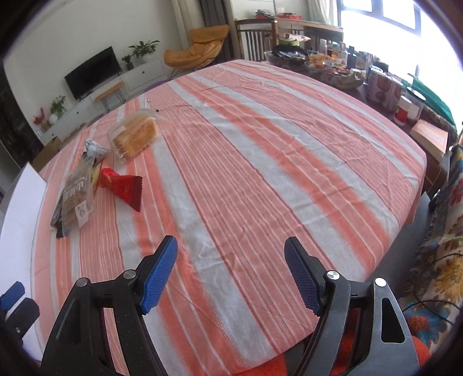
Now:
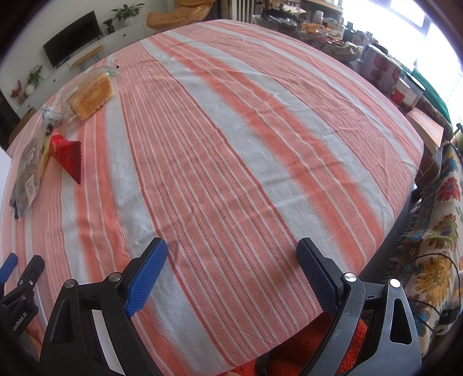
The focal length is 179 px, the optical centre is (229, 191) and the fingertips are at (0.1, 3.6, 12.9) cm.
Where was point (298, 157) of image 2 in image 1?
[317, 187]
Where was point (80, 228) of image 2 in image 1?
[141, 247]
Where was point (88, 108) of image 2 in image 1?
[136, 146]
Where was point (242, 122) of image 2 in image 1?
[273, 163]
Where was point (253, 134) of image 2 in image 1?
[283, 172]
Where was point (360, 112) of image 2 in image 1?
[365, 141]
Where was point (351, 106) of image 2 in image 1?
[357, 137]
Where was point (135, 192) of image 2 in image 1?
[195, 218]
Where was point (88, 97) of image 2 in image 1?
[136, 137]
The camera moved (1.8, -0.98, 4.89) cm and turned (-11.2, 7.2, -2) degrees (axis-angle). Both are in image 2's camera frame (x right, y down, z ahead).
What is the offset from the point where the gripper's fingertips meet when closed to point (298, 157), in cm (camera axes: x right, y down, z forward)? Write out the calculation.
Match in image 1: (317, 187)
Lens distortion: small
Corrected for the turn = (317, 187) rotated by (11.2, -7.2, 2) degrees = (293, 155)
Disparity in x = 293 − 298 = -5 px, too small to triangulate
Depth by eye ≈ 14.3 cm
Right of the camera ≈ 5.9 cm
Down from the camera ≈ -2.9 cm
From the fingertips = (right, down, depth) − fingertips = (5.9, -2.9, 14.3) − (0.1, 3.6, 12.9) = (5.8, -6.5, 1.4) cm
Between the fingers? no
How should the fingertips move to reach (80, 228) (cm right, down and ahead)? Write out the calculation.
Match in image 1: (141, 247)
Lens distortion: too large to triangulate
Depth by eye ≈ 12.1 cm
Right of the camera ≈ -13.9 cm
Down from the camera ≈ 3.4 cm
From the fingertips = (right, down, depth) − fingertips = (-13.9, 3.4, 12.1) − (0.1, 3.6, 12.9) = (-14.0, -0.2, -0.8) cm
Between the fingers? no
